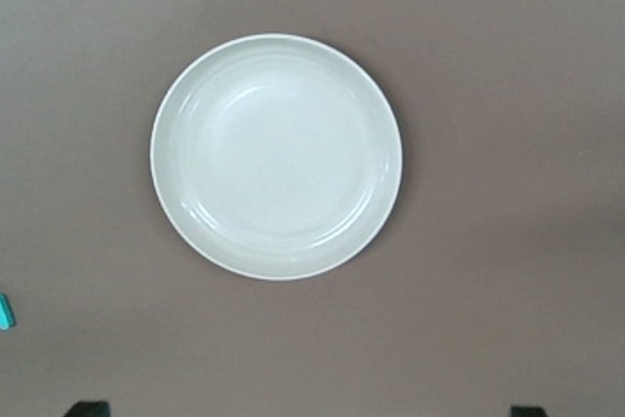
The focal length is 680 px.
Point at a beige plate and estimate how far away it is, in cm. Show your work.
Pixel: (278, 156)
Edge pixels: (151, 157), (402, 157)
Size in pixels = 402 - 151 = 251 px
Real size: about 20.0 cm
Distance = focal length * real size / size in pixels = 680 * 20.0 / 251 = 54.2 cm
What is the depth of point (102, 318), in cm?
59.0
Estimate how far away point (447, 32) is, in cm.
53.7
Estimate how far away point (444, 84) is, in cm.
54.6
